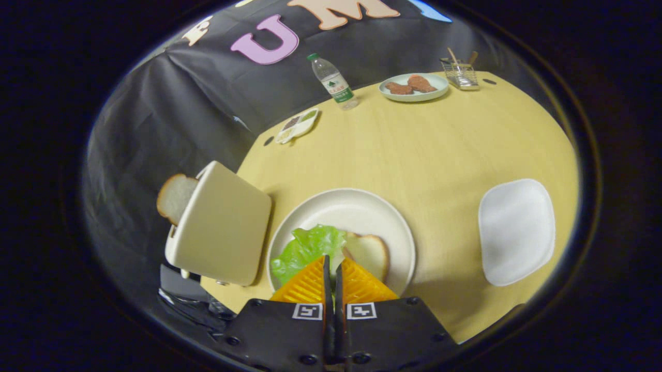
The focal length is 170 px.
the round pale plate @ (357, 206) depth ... 24.5 cm.
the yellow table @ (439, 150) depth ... 24.7 cm.
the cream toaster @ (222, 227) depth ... 22.2 cm.
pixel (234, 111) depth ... 71.8 cm.
